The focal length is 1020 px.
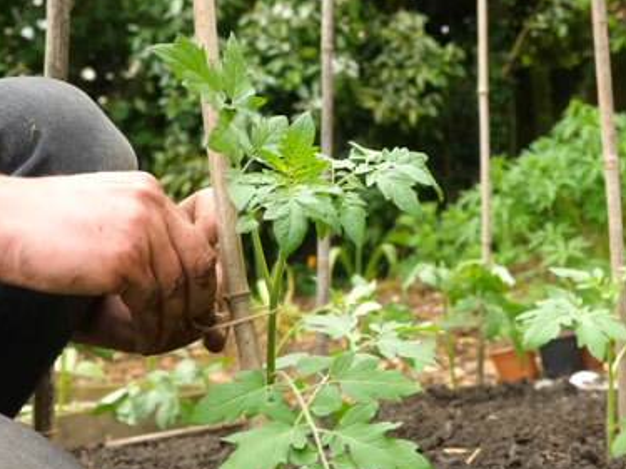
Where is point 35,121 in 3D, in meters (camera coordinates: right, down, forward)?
(-0.35, -0.14, 1.32)

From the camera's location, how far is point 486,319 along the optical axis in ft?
7.77

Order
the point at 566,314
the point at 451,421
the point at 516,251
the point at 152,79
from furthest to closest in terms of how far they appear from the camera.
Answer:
1. the point at 152,79
2. the point at 516,251
3. the point at 451,421
4. the point at 566,314

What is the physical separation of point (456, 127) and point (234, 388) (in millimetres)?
5822

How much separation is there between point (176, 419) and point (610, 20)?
15.6 feet

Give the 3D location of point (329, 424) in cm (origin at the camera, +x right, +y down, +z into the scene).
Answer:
(3, 37, 199)

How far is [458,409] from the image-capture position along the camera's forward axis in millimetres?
2392

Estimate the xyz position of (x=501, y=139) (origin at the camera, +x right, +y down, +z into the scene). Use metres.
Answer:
(1.28, -0.65, 6.89)

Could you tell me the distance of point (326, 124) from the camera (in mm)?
2291

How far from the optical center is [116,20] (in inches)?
242

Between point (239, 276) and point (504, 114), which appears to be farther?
point (504, 114)

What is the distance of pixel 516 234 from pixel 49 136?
12.2 ft

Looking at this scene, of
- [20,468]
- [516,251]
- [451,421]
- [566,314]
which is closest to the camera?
[20,468]

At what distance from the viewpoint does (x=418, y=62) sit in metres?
5.74

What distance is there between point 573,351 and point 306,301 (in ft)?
9.71

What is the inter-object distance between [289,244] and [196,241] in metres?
0.15

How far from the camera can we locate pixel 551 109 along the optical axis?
276 inches

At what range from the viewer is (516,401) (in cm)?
247

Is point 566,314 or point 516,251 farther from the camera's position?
point 516,251

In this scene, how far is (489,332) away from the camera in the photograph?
2.29 metres

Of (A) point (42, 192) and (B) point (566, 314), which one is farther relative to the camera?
(B) point (566, 314)

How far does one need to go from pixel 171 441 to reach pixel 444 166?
4.59 metres

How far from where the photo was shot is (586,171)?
14.6 feet
